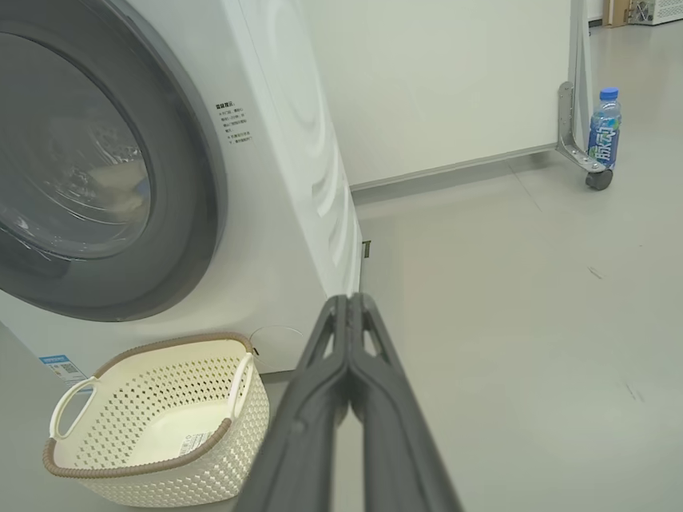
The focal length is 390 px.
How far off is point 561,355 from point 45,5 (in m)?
0.773

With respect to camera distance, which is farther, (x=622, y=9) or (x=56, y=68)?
(x=622, y=9)

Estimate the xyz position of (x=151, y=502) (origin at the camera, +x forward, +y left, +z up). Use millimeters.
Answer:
(511, 247, -321)

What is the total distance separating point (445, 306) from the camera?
761mm

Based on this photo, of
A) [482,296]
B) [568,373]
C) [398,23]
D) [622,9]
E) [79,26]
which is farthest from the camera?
[622,9]

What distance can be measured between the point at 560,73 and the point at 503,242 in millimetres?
488

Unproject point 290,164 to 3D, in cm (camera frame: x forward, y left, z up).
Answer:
(50.4, 6.6, 11.7)

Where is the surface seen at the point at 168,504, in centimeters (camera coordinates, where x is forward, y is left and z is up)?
(51.5, 22.7, -32.6)

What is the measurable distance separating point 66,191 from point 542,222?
37.26 inches

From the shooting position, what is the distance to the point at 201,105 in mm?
431

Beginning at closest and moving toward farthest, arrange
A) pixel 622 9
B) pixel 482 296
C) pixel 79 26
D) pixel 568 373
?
pixel 79 26, pixel 568 373, pixel 482 296, pixel 622 9

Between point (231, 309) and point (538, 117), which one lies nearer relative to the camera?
point (231, 309)

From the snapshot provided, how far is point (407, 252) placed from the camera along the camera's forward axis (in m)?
0.955

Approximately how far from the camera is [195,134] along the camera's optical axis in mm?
419

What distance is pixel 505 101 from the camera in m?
1.026

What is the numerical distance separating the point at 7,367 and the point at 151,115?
0.999 m

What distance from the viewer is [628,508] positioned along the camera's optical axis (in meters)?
0.418

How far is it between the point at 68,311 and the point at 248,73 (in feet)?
1.495

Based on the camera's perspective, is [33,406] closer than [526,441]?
No

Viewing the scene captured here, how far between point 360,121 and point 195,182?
0.713 meters

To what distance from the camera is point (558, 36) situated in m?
0.935

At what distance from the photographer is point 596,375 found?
56.0cm

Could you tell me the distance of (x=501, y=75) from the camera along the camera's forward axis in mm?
990
